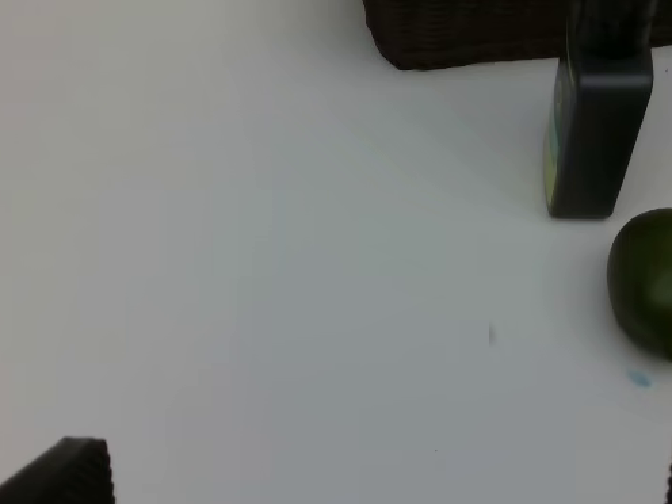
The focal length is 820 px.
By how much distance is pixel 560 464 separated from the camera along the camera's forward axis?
36.5 centimetres

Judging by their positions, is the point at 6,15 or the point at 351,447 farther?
the point at 6,15

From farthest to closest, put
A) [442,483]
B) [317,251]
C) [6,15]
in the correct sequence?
[6,15] > [317,251] > [442,483]

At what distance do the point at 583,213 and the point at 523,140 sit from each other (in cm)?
6.5

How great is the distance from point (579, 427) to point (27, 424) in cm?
25.7

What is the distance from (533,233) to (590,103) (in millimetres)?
89

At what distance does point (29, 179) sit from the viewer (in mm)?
485

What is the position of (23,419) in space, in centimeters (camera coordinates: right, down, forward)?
(-14.7, 7.9, 39.6)

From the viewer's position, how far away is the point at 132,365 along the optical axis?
409mm

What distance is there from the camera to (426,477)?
36.6 centimetres

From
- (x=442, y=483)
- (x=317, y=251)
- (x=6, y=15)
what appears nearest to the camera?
(x=442, y=483)

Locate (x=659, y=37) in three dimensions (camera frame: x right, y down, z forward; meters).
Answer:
(0.200, -0.133, 0.507)

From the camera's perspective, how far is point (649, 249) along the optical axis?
376 millimetres

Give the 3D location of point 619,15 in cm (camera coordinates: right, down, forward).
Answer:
(12.1, -10.1, 35.0)

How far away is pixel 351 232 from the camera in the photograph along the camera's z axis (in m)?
0.448

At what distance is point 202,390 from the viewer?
399 mm

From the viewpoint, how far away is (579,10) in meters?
0.371

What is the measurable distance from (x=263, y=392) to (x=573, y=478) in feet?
0.485

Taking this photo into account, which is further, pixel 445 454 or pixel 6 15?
pixel 6 15

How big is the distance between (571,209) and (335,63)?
0.604ft

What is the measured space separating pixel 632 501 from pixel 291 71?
1.054ft

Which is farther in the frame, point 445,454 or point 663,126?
point 663,126

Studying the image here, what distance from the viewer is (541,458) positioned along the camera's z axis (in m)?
0.367
